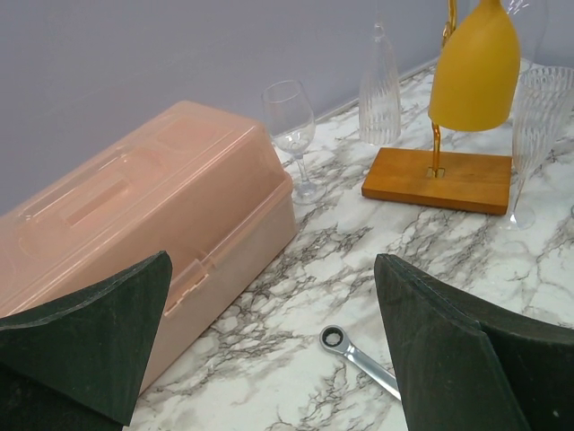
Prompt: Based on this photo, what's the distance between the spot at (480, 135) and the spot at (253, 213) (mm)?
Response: about 458 mm

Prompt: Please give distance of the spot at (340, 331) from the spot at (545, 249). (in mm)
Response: about 290 mm

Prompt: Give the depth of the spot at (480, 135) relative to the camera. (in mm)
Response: about 636 mm

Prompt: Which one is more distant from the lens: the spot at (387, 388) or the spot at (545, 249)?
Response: the spot at (545, 249)

